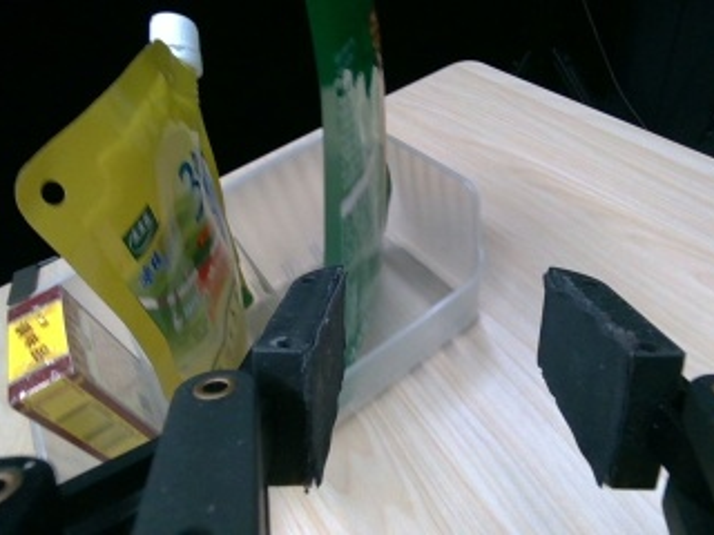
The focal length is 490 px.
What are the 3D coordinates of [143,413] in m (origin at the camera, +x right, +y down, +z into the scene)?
(-0.096, 0.066, 0.227)

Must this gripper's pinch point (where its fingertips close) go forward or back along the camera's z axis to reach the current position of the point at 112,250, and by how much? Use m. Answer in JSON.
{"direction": "forward", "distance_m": 0.039}

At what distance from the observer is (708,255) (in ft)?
0.979

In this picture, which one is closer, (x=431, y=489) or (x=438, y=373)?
(x=431, y=489)

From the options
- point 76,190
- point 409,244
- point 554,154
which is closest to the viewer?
point 76,190

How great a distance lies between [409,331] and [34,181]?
0.177m

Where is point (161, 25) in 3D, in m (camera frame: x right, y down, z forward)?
(-0.084, -0.104, 0.216)

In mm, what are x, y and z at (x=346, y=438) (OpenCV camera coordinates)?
(-5, 97, 276)

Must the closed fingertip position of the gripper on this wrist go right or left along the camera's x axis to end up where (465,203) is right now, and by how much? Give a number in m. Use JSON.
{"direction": "right", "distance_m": 0.044}

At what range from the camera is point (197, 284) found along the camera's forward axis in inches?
8.18

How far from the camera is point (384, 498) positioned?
24.8 centimetres

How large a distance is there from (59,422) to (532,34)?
4.625 ft

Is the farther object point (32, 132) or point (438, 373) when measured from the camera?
point (32, 132)

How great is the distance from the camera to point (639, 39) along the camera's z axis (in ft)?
3.714

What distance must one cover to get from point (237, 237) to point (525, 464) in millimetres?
226

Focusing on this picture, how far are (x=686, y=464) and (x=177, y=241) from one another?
173mm

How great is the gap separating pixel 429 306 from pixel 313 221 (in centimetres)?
10.7

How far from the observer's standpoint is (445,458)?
0.254m

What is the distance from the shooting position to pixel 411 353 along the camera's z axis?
0.277 m

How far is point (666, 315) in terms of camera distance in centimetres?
27.6

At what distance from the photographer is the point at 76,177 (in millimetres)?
140

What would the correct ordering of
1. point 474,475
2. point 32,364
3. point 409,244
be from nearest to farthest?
1. point 32,364
2. point 474,475
3. point 409,244

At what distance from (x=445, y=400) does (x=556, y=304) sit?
0.656 feet

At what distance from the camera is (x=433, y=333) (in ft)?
0.911

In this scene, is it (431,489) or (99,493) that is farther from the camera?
(431,489)

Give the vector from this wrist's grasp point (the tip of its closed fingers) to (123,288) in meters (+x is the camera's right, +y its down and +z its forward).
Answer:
(-0.089, 0.000, 0.044)

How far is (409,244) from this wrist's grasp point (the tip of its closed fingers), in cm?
25.5
